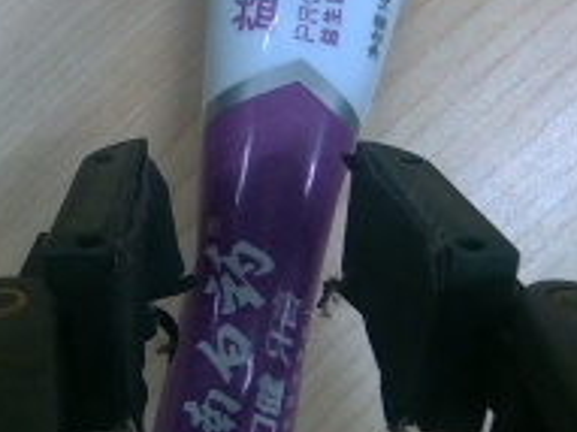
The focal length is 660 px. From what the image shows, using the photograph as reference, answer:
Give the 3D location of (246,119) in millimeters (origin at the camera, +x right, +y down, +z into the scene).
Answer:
(-8, -18, 119)

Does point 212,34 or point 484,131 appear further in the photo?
point 484,131

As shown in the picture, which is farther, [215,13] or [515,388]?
[215,13]

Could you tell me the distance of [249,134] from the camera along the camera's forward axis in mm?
119

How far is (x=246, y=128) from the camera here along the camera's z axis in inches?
4.70

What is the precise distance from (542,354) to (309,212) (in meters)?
0.048

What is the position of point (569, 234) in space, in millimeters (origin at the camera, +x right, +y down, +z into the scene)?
(59, 4, 151)

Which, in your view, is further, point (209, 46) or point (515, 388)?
point (209, 46)

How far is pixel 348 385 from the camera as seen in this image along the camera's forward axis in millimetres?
150

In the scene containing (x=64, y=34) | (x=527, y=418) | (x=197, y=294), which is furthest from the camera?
(x=64, y=34)

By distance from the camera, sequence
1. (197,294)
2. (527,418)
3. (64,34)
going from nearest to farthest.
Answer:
1. (527,418)
2. (197,294)
3. (64,34)

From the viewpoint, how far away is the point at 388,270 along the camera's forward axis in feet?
0.300

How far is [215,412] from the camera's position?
0.118 meters

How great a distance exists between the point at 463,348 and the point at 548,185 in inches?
3.18

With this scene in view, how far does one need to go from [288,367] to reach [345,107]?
0.160ft

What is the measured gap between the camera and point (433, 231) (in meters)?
0.081

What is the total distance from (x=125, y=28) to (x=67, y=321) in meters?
0.084

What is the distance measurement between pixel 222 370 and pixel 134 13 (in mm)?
77

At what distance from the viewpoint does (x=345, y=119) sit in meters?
0.124

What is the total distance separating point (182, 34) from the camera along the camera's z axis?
139 millimetres

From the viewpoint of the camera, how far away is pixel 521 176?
149 millimetres

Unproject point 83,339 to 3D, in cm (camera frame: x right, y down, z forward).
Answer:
(-2.4, 1.4, 7.5)
